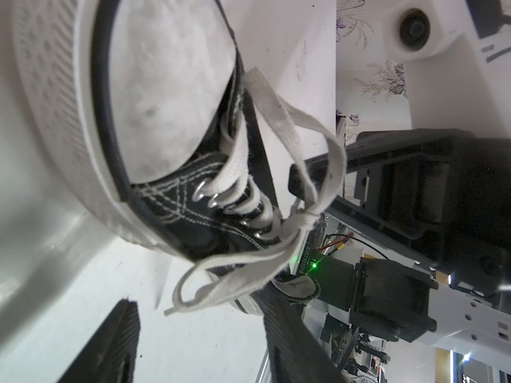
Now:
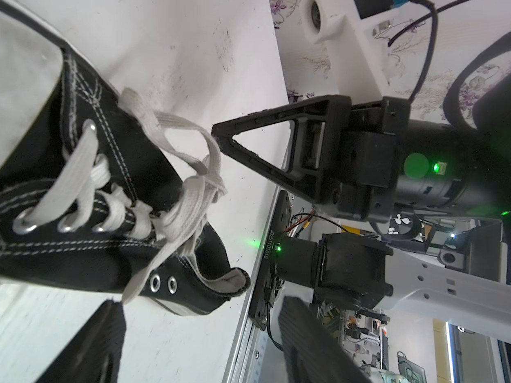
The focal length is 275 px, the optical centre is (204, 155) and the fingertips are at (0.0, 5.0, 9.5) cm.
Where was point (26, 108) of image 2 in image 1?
[220, 84]
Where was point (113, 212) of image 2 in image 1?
[254, 196]
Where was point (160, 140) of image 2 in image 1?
[284, 136]
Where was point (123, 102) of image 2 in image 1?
[254, 94]
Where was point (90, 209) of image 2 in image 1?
[243, 189]
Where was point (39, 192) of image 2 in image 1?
[219, 165]
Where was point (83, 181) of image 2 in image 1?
[244, 161]
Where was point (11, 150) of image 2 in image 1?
[210, 120]
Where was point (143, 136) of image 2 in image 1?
[257, 129]
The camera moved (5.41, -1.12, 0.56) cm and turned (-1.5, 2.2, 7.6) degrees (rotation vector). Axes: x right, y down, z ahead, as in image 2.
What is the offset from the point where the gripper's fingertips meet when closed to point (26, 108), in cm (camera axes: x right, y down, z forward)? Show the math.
In image 1: (220, 84)
Lens distortion: small
With the camera's turn undone = (220, 84) rotated by (1.5, -2.2, -7.6) degrees = (199, 76)
Shift in x = 199 - 26 = 173 px
Pixels from centre = 199 - 204 = -5 px
Depth = (focal length * move right - pixels from centre * move ahead) / shift = (275 * 5.41 - (-5) * 0.56) / 173 = (1487.75 - (-2.8)) / 173 = 1490.55 / 173 = 8.6 cm
Right of the camera = (x - centre x) * depth / focal length = (26 - 204) * 8.6 / 275 = -5.6 cm
Down from the camera = (y - centre y) * depth / focal length = (108 - 155) * 8.6 / 275 = -1.5 cm
From the fingertips = (right, down, depth) - fingertips = (-5.6, -1.5, 8.6) - (0.0, 5.0, 9.5) = (-5.6, -6.5, -0.9) cm
Between the fingers? no
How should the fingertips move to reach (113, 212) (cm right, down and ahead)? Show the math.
In image 1: (254, 196)
Lens distortion: small
With the camera's turn undone = (254, 196) rotated by (1.5, -2.2, -7.6) degrees = (247, 182)
Shift in x = 247 - 113 = 134 px
Pixels from centre = 247 - 204 = 43 px
Depth = (focal length * move right - pixels from centre * move ahead) / shift = (275 * 5.41 - 43 * 0.56) / 134 = (1487.75 - 24.08) / 134 = 1463.67 / 134 = 10.9 cm
Right of the camera: about -3.7 cm
Down from the camera: about 2.1 cm
From the fingertips = (right, down, depth) - fingertips = (-3.7, 2.1, 10.9) - (0.0, 5.0, 9.5) = (-3.7, -2.9, 1.4) cm
Between the fingers? no
